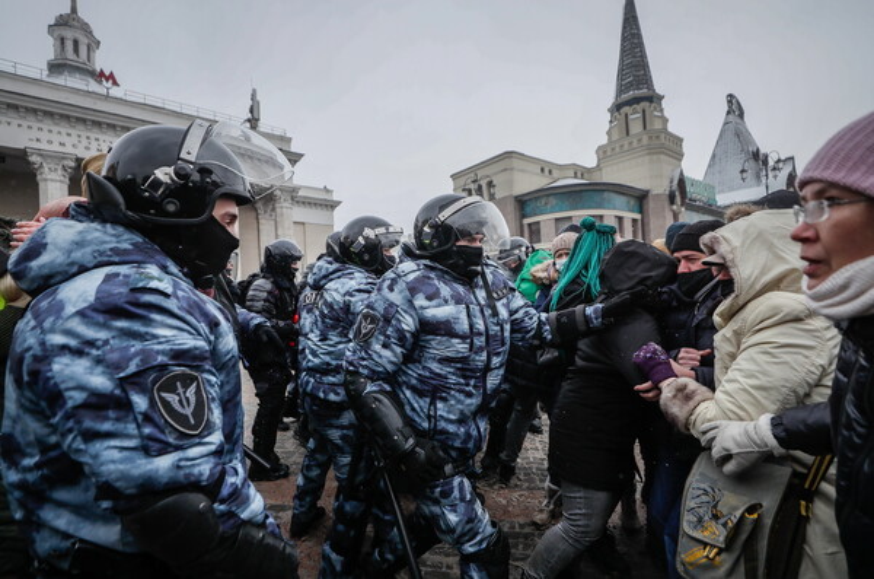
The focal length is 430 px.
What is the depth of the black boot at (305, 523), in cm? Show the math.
Opposite edges: (289, 526), (325, 514)
Actual size ≈ 30.0 cm
Size in the image = √((325 - 289)² + (526 - 514)²) = 38 px
Distance from the camera = focal length · actual size / size in the image = 430 · 30.0 / 38 = 339.5 cm
